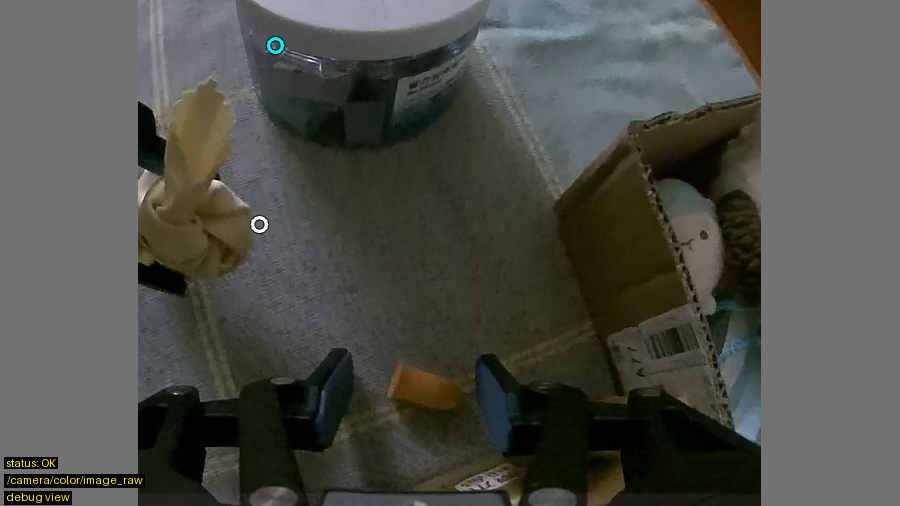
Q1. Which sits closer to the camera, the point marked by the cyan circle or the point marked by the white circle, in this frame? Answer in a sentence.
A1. Between the point marked by the cyan circle and the point marked by the white circle, the one closer to the camera is the point marked by the cyan circle.

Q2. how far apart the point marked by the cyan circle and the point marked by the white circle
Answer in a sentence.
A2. The distance from the point marked by the cyan circle to the point marked by the white circle is 7.0 cm.

